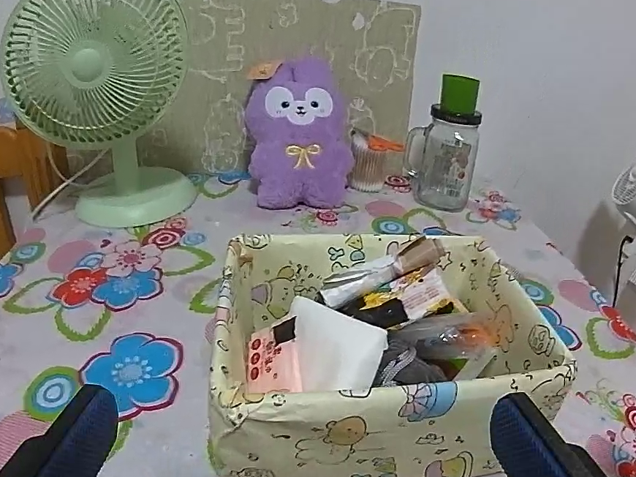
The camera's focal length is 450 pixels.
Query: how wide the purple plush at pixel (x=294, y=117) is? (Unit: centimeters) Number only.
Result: 12.6
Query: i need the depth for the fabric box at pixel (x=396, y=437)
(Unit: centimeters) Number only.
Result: 20.9
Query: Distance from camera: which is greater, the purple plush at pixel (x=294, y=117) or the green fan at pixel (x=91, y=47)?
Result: purple plush
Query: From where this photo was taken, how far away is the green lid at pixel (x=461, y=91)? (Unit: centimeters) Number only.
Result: 53.3
